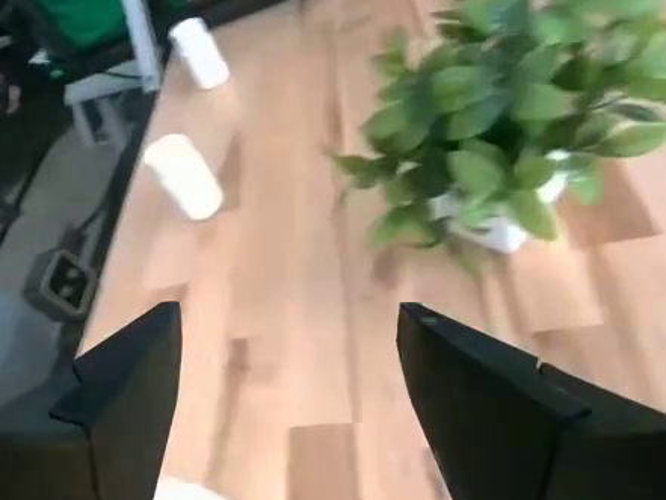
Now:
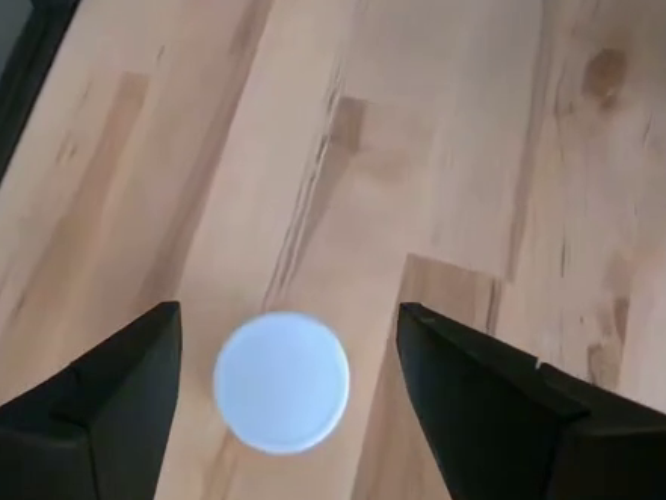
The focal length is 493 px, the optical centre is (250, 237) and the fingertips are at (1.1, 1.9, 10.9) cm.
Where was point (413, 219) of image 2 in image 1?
[287, 403]
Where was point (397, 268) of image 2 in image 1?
[284, 440]
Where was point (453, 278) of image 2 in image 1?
[320, 435]
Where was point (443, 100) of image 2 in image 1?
[290, 322]
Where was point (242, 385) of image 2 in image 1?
out of view
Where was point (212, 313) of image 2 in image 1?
out of view
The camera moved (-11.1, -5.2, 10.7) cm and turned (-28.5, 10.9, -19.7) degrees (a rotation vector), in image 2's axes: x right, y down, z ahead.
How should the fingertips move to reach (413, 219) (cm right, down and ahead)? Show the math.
Match in image 1: (287, 403)
Lens distortion: small
Without the rotation = (287, 403) rotated by (28.5, -10.9, 19.7) degrees = (178, 142)
Parallax in x = 178 - 413 = -235 px
Pixels from centre = 178 - 250 = -72 px
Depth = (focal length * move right - pixels from centre * move ahead) / parallax = (493 * (-11.1) - (-72) * 10.7) / (-235) = (-5472.3 - (-770.4)) / (-235) = -4701.9 / (-235) = 20.0 cm
Right of the camera = (x - centre x) * depth / focal length = (413 - 250) * 20.0 / 493 = 6.6 cm
Down from the camera = (y - centre y) * depth / focal length = (219 - 237) * 20.0 / 493 = -0.7 cm
From the fingertips = (right, down, depth) - fingertips = (6.6, -0.7, 20.0) - (1.1, 1.9, 10.9) = (5.5, -2.6, 9.1) cm
Would the fingertips close on that exact spot? no
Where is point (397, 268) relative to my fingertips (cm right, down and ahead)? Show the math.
Match in image 1: (284, 440)
Lens distortion: small
Without the rotation = (284, 440) rotated by (28.5, -10.9, 19.7) degrees = (165, 173)
Parallax in x = 165 - 397 = -232 px
Pixels from centre = 165 - 250 = -85 px
Depth = (focal length * move right - pixels from centre * move ahead) / parallax = (493 * (-11.1) - (-85) * 10.7) / (-232) = (-5472.3 - (-909.5)) / (-232) = -4562.8 / (-232) = 19.7 cm
Right of the camera = (x - centre x) * depth / focal length = (397 - 250) * 19.7 / 493 = 5.9 cm
Down from the camera = (y - centre y) * depth / focal length = (268 - 237) * 19.7 / 493 = 1.2 cm
From the fingertips = (right, down, depth) - fingertips = (5.9, 1.2, 19.7) - (1.1, 1.9, 10.9) = (4.8, -0.7, 8.8) cm
Would the fingertips close on that exact spot? no
